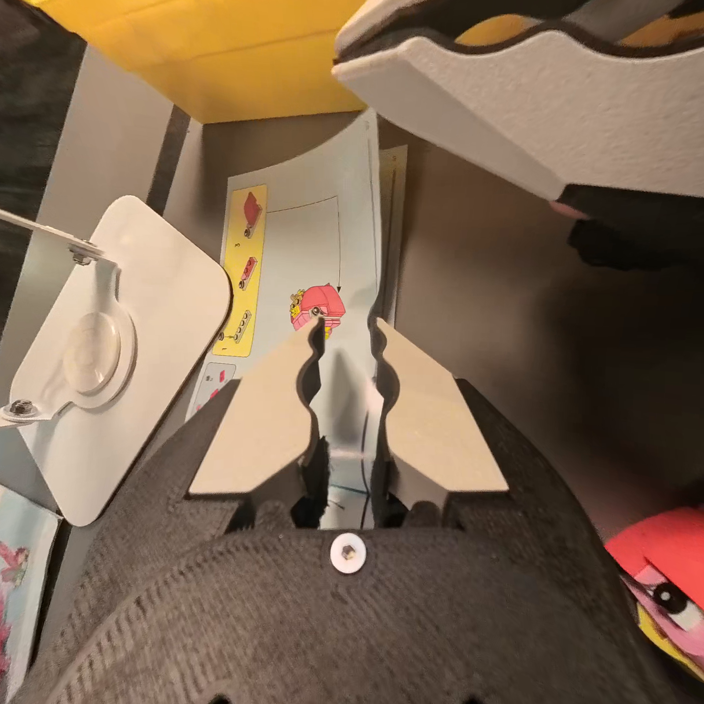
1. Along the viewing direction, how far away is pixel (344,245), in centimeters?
Approximately 17.1 centimeters.
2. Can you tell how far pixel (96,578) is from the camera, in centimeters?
Approximately 5.0 centimeters.
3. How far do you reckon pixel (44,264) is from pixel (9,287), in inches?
Approximately 81.6 inches.
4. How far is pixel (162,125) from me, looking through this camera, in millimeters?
Approximately 239 millimeters.
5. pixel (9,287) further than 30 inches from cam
Yes.
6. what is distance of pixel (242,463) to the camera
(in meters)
Approximately 0.069 meters.
